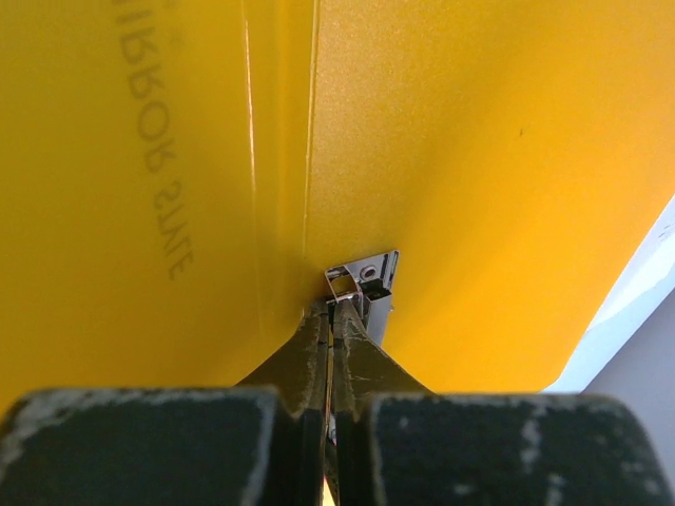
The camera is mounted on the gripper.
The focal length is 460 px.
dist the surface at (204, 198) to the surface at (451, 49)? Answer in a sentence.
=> The surface at (451, 49) lies at a distance from the surface at (204, 198) of about 7.3 centimeters.
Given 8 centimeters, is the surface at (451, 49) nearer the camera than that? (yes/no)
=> no
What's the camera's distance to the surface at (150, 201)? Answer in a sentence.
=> The camera is separated from the surface at (150, 201) by 9.3 centimeters.
